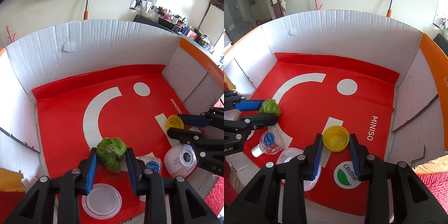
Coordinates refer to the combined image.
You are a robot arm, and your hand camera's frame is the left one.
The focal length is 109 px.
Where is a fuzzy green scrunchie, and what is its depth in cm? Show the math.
Location: (112, 154)
Edge pixels: (97, 149), (123, 157)
Apparent size = sqrt((123 - 97)^2 + (157 - 149)^2) = 27 px
Actual size: about 2.8 cm
Depth = focal length * actual size / apparent size = 109 * 2.8 / 27 = 11.3 cm
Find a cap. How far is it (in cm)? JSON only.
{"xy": [174, 122], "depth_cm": 15.3}
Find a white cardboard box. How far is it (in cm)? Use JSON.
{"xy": [83, 44], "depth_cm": 10.9}
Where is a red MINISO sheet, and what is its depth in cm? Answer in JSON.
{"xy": [69, 124], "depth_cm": 13.9}
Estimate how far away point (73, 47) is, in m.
0.11
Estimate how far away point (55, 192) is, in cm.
6.1
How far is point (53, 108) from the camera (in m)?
0.14
